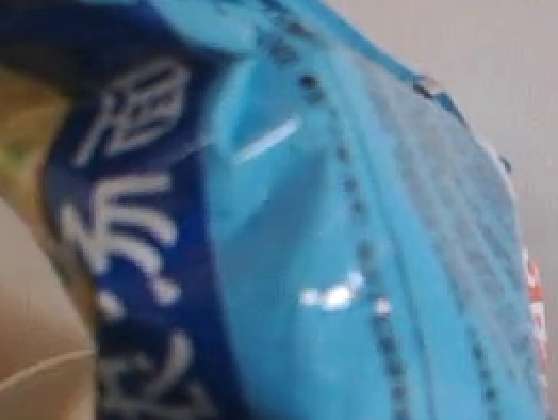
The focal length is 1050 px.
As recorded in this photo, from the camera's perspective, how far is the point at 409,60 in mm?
207

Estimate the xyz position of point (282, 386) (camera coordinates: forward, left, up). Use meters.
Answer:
(0.069, 0.000, -0.012)

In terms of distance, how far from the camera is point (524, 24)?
0.197 metres

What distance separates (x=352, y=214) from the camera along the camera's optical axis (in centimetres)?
7.3

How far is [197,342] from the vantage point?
0.070 m

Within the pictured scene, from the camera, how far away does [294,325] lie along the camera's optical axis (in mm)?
69

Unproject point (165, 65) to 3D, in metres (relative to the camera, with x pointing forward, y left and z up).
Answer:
(0.074, 0.008, 0.010)

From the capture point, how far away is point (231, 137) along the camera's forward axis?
72 millimetres

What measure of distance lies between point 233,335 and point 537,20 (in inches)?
5.69

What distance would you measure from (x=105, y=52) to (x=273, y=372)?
2.5 centimetres

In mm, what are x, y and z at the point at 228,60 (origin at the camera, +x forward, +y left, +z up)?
(74, 3, 10)

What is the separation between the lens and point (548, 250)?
0.693ft

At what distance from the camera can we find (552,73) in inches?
7.83

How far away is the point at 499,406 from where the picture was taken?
0.077 meters
